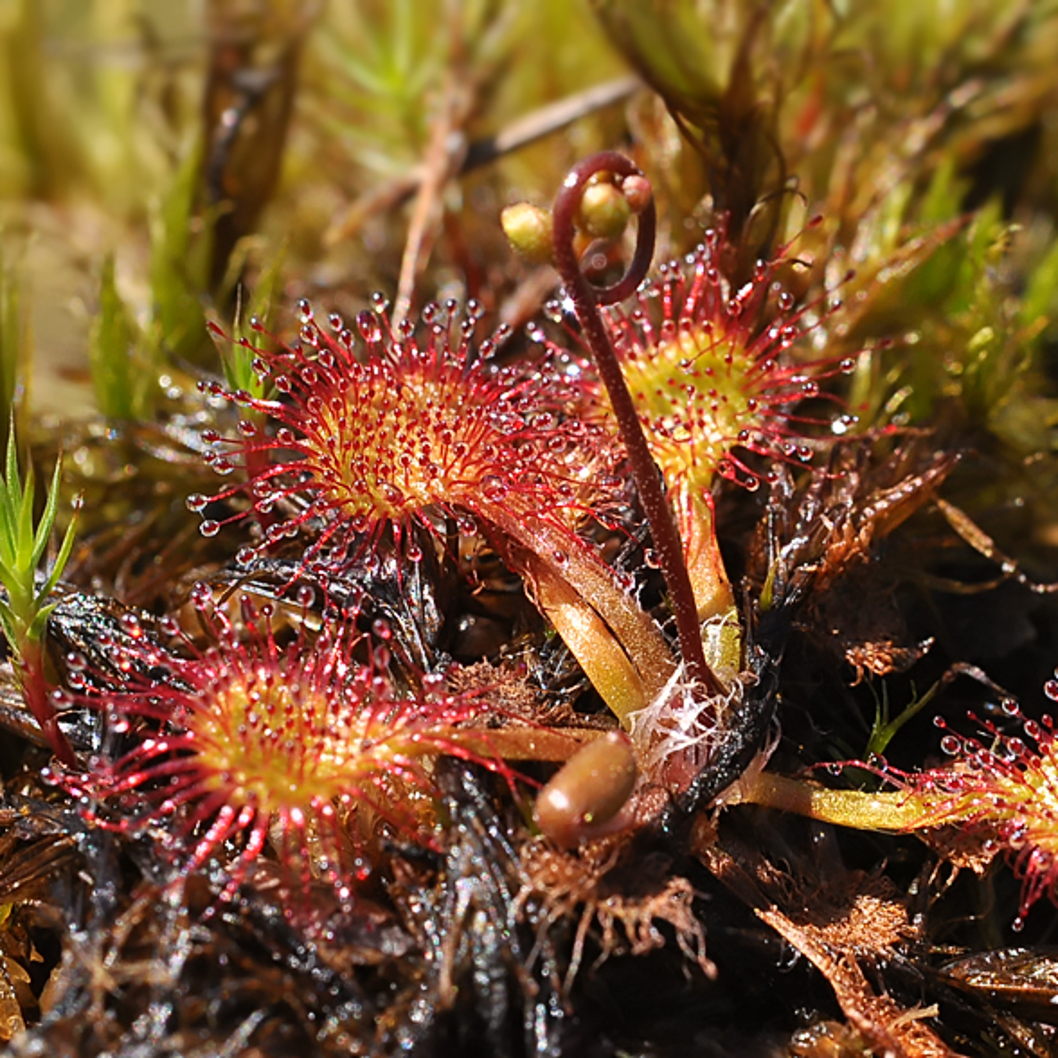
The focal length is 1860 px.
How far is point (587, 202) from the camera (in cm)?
7.4
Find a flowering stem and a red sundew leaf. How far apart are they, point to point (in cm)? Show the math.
Flowering stem: pixel (625, 400), depth: about 7.5 cm
Red sundew leaf: pixel (272, 753), depth: about 7.5 cm
Difference across the image: about 2.0 cm
Depth difference = 7.5 - 7.5 = 0.0 cm
Straight-line distance = sqrt(difference across the image^2 + depth difference^2) = sqrt(2.0^2 + 0.0^2) = 2.0 cm
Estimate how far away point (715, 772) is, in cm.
7.8
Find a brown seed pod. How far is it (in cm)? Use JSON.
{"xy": [587, 792], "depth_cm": 7.3}
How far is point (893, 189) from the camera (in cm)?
10.5
